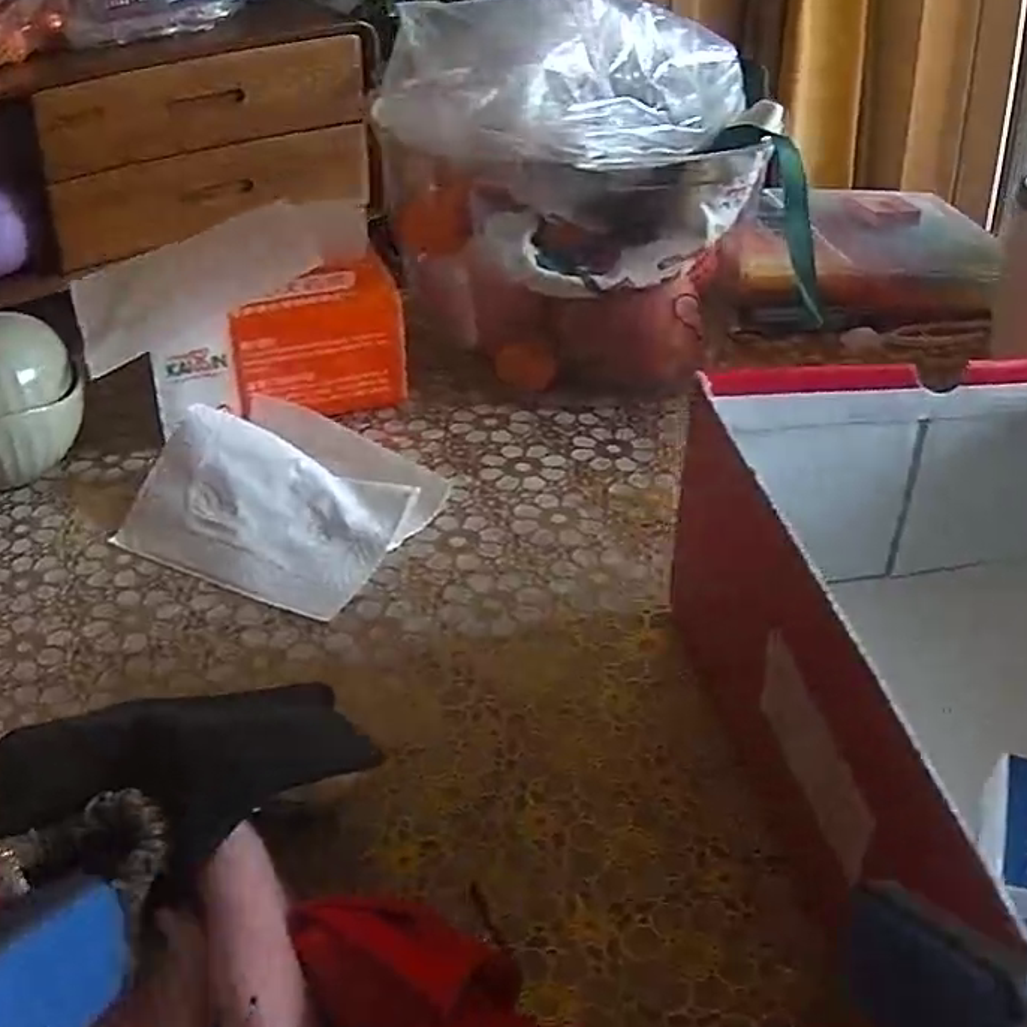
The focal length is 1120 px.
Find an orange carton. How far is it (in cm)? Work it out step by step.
Position in the image: (316, 337)
Edges: (228, 345), (403, 323)
Size in pixels = √((403 - 228)² + (345 - 323)²) = 176 px
Physical size ≈ 8.7 cm
Distance = focal length · physical size / size in pixels = 1120 · 8.7 / 176 = 55.4 cm
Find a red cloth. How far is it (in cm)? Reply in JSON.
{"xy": [470, 1003], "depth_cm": 27.0}
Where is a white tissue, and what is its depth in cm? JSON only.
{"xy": [276, 509], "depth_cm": 48.6}
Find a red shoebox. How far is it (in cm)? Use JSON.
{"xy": [755, 659], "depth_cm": 35.1}
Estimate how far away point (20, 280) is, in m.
1.501
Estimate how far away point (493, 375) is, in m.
0.598
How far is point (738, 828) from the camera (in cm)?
36.6
